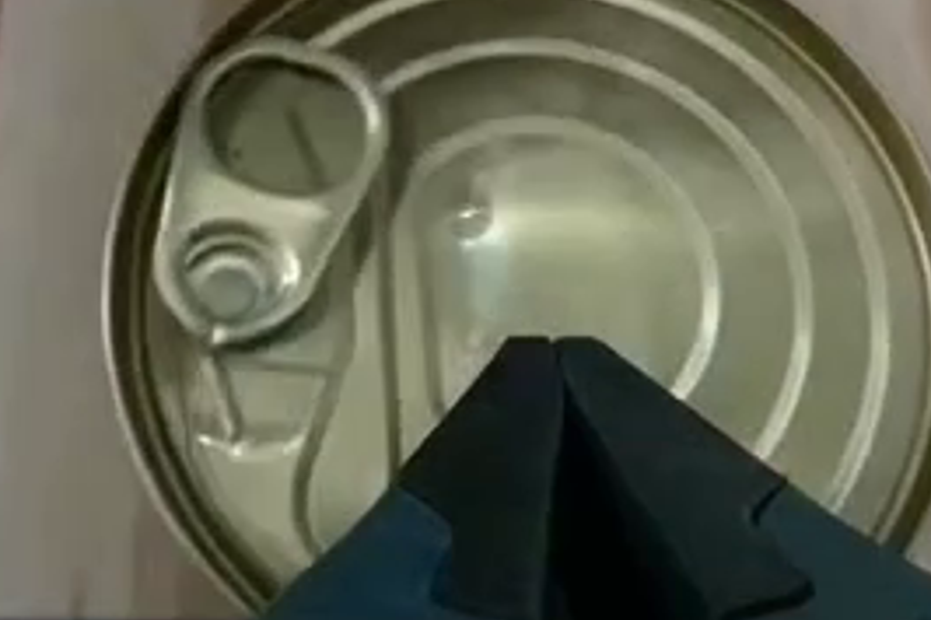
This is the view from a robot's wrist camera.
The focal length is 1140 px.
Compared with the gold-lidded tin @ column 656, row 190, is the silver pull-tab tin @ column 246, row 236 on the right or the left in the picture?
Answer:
Left
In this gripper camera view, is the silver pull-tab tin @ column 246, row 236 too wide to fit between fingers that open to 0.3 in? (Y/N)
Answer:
Y
